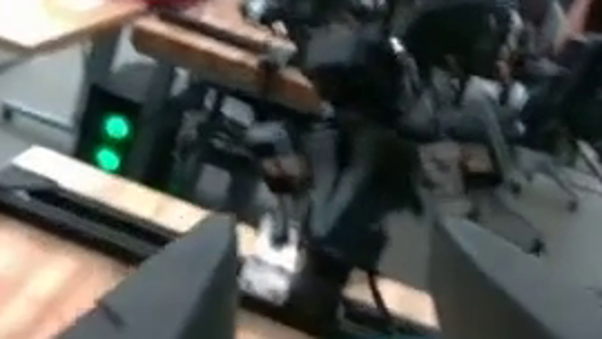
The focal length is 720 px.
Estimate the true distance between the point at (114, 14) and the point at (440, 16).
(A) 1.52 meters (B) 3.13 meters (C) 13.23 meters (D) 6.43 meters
A
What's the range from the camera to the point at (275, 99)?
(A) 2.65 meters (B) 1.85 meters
B
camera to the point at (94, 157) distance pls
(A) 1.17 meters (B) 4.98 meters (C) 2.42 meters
C
